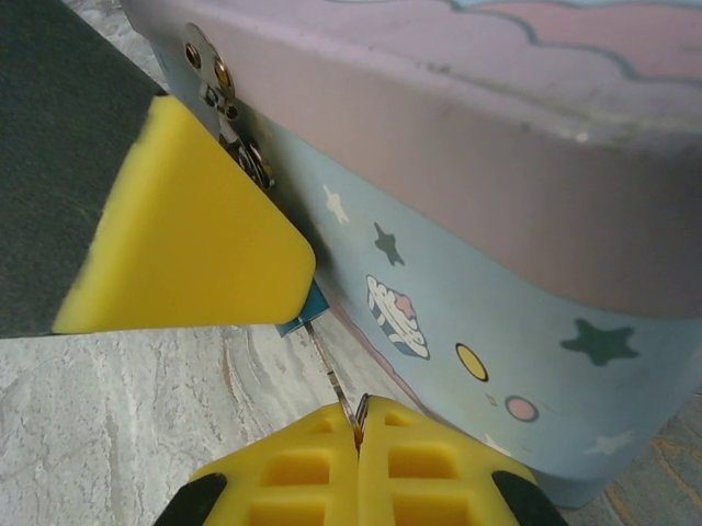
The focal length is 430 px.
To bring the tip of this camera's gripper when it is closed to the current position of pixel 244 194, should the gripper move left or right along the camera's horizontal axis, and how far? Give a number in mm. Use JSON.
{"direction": "left", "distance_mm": 19}

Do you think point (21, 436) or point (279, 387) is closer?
point (279, 387)

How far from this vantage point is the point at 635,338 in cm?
4.5

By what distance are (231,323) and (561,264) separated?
5.1cm

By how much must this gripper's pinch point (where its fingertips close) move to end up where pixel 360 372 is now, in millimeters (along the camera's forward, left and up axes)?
(61, -2, -4)

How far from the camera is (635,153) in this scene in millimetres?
35

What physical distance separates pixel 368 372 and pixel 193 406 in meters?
0.073

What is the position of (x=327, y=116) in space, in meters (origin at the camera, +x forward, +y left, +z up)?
(0.062, 0.004, 0.021)

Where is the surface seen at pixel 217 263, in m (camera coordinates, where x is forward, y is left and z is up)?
(0.067, 0.021, 0.000)

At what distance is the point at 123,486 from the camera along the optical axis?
163mm

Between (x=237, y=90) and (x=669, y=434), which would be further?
(x=669, y=434)

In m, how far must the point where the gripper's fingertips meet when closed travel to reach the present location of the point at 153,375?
0.126

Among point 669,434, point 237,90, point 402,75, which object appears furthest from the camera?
point 669,434

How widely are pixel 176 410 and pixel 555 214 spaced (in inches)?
6.75

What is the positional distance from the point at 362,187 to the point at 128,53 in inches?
14.88

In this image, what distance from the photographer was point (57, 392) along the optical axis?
197mm

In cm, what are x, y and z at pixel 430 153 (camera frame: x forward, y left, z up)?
(5.0, -0.9, 1.3)

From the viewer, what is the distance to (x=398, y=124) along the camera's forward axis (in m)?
0.051

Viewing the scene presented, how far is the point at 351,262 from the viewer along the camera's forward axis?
0.088 meters

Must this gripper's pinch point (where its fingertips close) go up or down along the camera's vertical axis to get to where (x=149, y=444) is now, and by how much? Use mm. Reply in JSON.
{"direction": "down", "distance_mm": 36}

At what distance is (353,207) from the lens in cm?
7.2

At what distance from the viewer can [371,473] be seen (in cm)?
6.4

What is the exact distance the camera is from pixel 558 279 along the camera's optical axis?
0.045 m

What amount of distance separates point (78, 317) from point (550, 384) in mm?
62

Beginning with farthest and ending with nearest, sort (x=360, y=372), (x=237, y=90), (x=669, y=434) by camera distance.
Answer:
(x=360, y=372) > (x=669, y=434) > (x=237, y=90)

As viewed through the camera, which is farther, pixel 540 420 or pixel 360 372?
pixel 360 372
